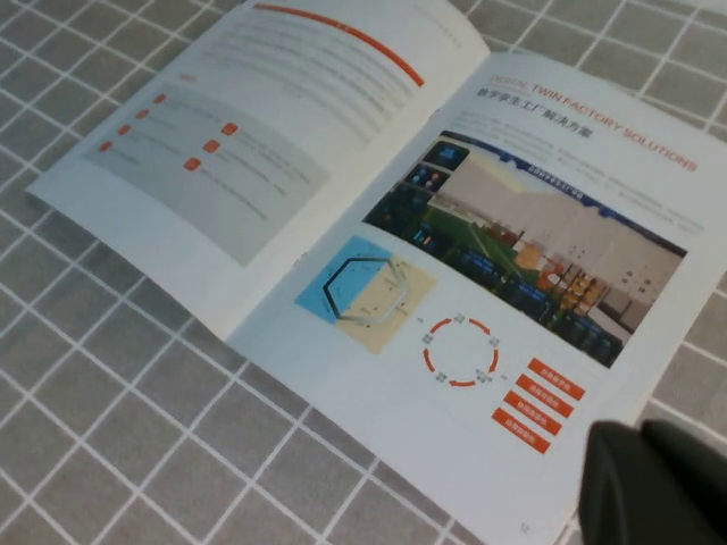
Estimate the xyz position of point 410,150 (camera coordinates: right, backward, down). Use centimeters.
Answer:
(3.3, -46.6, -9.3)

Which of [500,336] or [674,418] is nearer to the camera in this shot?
[674,418]

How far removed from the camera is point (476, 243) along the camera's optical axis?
1.381ft

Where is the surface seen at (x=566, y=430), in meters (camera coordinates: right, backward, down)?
(0.106, -0.359, 0.075)

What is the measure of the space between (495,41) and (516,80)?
4.6 cm

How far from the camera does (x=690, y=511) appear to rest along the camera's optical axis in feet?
0.283

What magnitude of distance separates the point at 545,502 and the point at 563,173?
0.208 metres

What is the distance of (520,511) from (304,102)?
0.286 meters

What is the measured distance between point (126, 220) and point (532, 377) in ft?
0.865

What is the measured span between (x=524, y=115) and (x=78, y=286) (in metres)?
0.315

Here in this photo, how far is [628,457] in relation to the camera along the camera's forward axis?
100 millimetres

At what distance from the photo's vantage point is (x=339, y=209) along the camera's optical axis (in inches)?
17.57

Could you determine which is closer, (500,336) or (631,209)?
(500,336)

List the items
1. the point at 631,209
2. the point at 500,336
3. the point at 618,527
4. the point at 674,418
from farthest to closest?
the point at 631,209, the point at 500,336, the point at 674,418, the point at 618,527

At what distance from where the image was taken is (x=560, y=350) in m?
0.382

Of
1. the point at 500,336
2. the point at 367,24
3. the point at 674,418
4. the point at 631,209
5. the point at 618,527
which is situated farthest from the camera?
the point at 367,24

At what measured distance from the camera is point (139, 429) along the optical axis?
0.393m

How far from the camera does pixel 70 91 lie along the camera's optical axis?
1.761 feet

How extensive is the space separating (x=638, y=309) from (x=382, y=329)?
0.474ft

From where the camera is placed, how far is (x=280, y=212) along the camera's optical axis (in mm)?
431

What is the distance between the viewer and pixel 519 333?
15.31 inches

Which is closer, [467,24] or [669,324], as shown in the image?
[669,324]

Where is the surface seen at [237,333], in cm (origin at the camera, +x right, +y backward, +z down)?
(-7.4, -41.5, 2.8)
